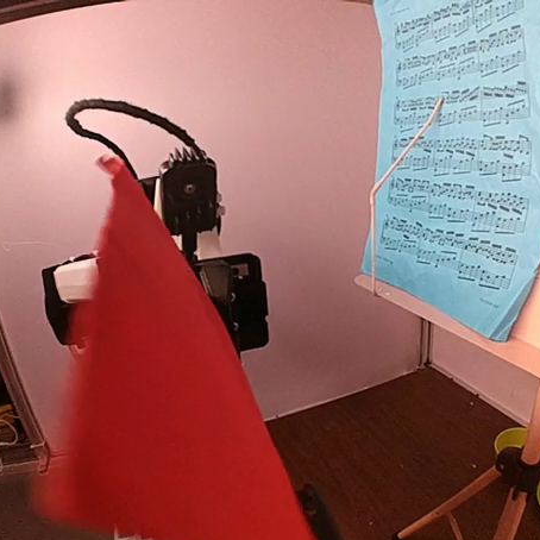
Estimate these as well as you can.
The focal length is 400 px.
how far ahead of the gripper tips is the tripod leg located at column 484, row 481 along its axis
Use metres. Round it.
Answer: approximately 0.18 metres
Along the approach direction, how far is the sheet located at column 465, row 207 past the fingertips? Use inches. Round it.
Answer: approximately 9 inches
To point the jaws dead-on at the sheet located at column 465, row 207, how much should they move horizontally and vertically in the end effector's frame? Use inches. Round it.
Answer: 5 inches right and 1 inch up
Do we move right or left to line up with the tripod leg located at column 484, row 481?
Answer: right
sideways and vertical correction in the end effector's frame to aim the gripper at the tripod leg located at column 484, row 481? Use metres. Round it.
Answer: 0.21 metres right and 0.24 metres down
